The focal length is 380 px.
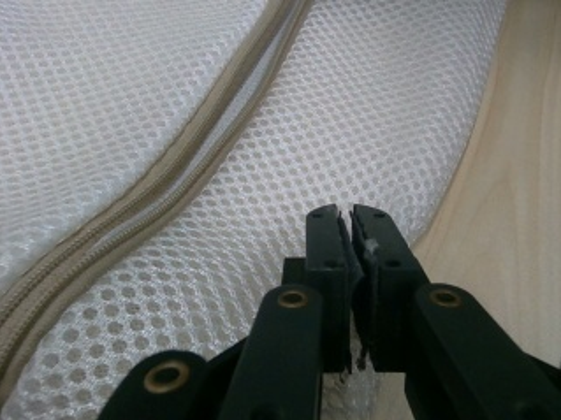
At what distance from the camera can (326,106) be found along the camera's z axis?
140 mm

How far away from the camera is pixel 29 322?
0.271 ft

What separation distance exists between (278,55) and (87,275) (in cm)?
10.5

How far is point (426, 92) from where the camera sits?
14.4 centimetres

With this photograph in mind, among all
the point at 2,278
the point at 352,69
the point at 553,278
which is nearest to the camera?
the point at 2,278

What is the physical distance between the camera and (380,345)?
0.243ft

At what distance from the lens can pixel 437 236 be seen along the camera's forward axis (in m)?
0.118

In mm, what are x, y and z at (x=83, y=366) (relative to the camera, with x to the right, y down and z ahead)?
(-39, 31, 80)

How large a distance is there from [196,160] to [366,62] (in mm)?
80

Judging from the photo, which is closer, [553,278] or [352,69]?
[553,278]

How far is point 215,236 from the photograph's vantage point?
3.96 inches

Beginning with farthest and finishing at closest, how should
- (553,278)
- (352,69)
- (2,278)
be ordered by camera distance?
1. (352,69)
2. (553,278)
3. (2,278)

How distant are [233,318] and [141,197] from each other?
0.043m

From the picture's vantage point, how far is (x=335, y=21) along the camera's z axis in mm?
155

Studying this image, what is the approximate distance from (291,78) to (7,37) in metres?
0.106

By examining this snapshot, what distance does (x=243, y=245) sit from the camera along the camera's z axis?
3.92 inches

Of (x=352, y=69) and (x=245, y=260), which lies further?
(x=352, y=69)

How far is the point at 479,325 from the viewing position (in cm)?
5.7

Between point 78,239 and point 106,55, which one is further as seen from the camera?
point 106,55

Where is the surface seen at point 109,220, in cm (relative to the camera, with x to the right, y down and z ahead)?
(-4.1, 0.3, 9.5)

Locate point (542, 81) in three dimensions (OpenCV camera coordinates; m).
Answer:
(0.112, -0.055, 0.153)

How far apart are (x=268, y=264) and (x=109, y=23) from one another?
12.7 cm

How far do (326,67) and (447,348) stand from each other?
12.2cm
